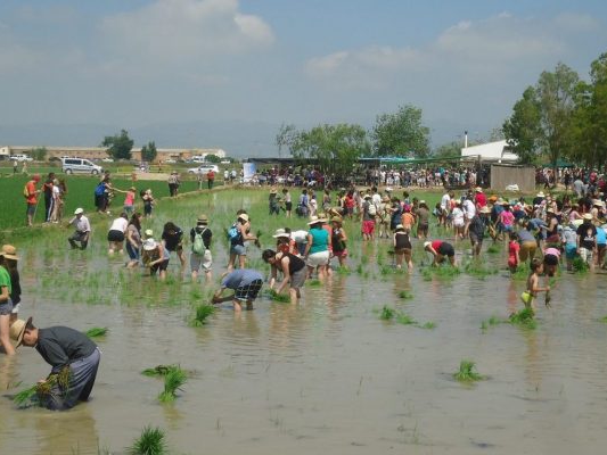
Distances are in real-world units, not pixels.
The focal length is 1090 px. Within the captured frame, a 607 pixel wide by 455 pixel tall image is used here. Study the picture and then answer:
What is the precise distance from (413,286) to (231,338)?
269 inches

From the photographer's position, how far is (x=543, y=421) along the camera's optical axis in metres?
9.72

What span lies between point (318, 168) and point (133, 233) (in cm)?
4679

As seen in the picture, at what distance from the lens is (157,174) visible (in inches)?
3011

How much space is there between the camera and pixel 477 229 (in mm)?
25761

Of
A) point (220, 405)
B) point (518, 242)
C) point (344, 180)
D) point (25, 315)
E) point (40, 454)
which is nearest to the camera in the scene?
point (40, 454)

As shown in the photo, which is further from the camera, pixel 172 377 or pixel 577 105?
pixel 577 105

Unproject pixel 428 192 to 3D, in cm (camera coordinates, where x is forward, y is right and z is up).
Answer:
(5846, 671, 186)

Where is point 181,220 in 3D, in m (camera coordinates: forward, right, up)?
(35.33, -3.95, 0.24)

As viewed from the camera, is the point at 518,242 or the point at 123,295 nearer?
the point at 123,295

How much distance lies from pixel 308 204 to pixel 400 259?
55.2 feet

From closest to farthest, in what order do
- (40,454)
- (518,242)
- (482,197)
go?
(40,454) → (518,242) → (482,197)

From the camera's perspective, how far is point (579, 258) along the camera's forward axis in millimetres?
22921

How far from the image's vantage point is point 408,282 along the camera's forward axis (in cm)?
2033

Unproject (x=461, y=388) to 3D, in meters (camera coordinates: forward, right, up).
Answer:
(11.00, 1.60, -1.62)

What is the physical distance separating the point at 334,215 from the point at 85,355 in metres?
13.5

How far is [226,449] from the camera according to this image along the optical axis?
8647mm

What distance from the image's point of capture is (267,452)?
28.3 feet

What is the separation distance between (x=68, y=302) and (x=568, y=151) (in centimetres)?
5486

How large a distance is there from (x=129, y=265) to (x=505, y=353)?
1000 centimetres

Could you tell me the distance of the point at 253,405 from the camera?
10116 mm

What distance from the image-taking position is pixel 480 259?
2507cm

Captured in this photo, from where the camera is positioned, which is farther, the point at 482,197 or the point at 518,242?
the point at 482,197
